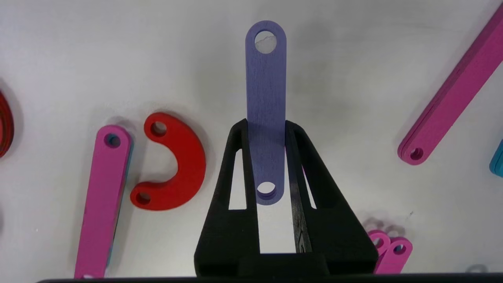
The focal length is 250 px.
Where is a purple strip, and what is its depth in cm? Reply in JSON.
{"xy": [266, 65], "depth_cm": 11.4}
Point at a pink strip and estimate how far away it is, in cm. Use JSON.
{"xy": [111, 155], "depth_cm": 15.6}
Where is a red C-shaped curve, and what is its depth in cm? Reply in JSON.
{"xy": [163, 195], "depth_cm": 17.1}
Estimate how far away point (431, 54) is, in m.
0.158
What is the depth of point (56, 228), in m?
0.182
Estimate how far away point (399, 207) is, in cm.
19.0
